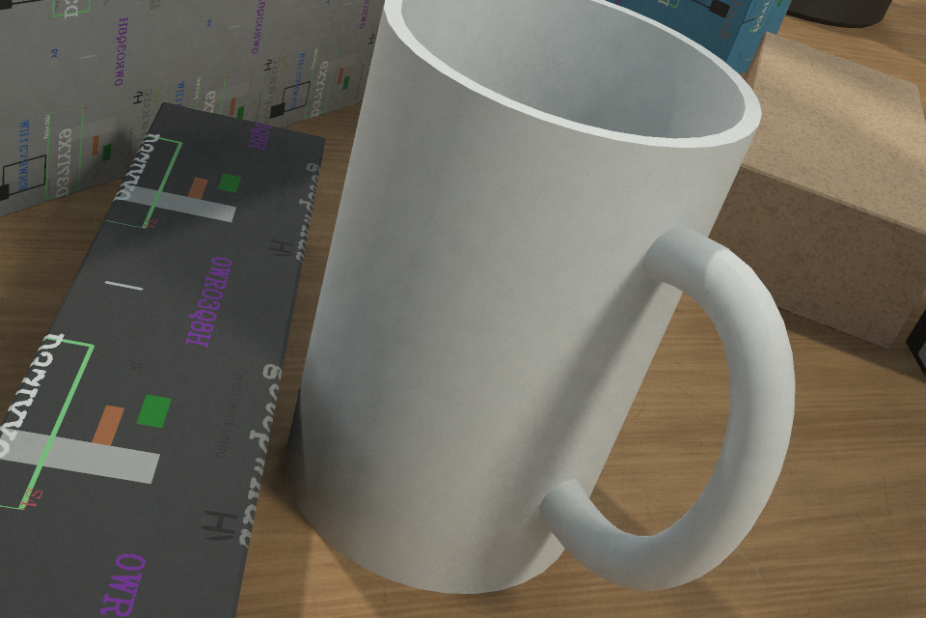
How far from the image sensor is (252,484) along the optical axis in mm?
184

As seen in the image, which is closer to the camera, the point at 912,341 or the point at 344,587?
the point at 344,587

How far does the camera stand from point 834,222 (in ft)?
1.095

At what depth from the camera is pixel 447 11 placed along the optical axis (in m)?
0.208

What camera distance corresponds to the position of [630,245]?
0.573 ft

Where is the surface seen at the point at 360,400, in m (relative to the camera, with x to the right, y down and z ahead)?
(-0.020, 0.017, 0.202)

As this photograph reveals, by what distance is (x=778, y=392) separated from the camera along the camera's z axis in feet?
0.539

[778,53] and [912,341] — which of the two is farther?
[778,53]

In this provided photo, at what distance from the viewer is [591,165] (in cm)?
16.4

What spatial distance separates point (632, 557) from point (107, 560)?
0.298 feet

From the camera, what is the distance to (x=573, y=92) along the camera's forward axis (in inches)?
8.91

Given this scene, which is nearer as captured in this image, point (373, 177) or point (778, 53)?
point (373, 177)

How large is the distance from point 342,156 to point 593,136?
212 millimetres

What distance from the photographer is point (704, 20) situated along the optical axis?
20.17 inches

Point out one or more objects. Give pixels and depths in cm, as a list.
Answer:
- box (831, 191): 33.4 cm

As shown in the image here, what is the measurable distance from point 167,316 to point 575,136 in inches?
3.85

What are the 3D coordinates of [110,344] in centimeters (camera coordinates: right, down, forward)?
(-6.8, 0.7, 20.4)

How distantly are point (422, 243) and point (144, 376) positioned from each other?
0.200 feet
